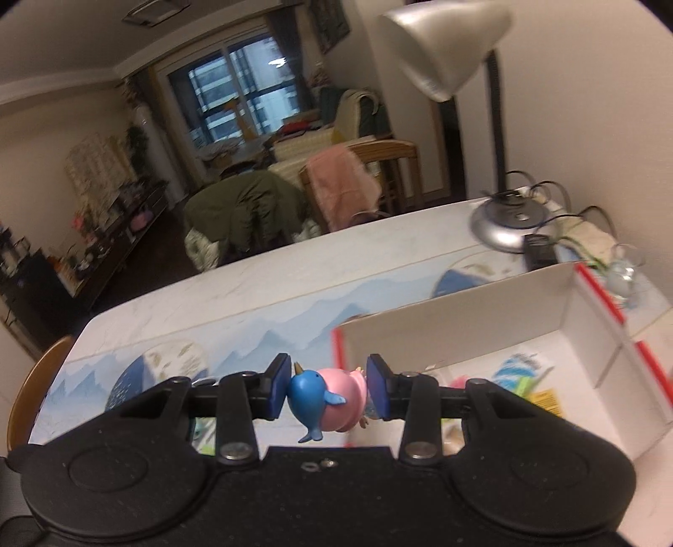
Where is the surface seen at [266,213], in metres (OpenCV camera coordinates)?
(-0.268, -0.310, 1.269)

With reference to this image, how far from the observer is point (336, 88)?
3.006 meters

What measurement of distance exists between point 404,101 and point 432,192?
28.67 inches

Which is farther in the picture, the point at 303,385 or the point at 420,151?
the point at 420,151

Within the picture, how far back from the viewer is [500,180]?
1.674ft

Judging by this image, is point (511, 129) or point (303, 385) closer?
point (303, 385)

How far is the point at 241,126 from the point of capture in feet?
13.592

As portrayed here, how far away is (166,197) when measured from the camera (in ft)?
13.677

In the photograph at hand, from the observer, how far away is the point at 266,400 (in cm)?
9.7

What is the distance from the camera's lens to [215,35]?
3.311m

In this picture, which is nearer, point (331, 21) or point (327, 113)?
point (331, 21)

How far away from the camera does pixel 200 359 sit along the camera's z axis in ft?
1.592

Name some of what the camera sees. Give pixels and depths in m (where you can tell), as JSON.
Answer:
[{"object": "toy", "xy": [328, 400], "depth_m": 0.124}, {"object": "window", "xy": [248, 93]}, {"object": "sofa", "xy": [358, 110], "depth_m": 1.810}]

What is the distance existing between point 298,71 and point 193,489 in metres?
5.041

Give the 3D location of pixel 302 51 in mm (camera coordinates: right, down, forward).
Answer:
(-417, -3448, 3631)

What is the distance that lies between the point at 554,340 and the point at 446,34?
383mm

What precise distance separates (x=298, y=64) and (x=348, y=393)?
195.52 inches

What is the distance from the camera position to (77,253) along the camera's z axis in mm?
2465
